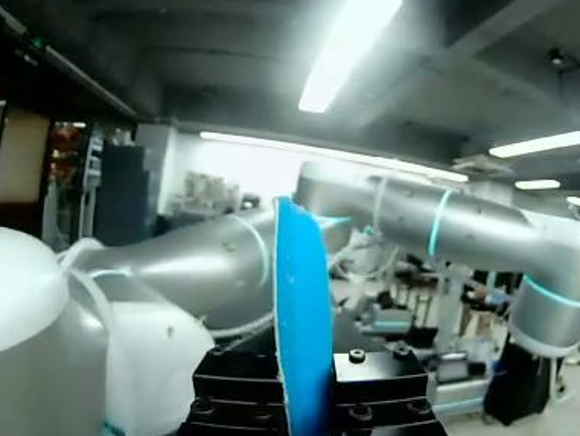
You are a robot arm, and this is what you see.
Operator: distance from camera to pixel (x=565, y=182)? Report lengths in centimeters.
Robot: about 448.9 cm
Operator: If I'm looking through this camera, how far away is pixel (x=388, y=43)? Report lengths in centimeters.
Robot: about 236.8 cm
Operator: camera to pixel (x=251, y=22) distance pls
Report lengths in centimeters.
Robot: about 261.1 cm
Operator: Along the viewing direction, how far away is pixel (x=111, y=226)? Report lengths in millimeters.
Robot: about 1713 mm
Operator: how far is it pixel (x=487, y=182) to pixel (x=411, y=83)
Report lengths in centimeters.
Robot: about 297.9 cm
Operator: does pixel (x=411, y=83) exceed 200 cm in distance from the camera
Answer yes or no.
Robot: yes
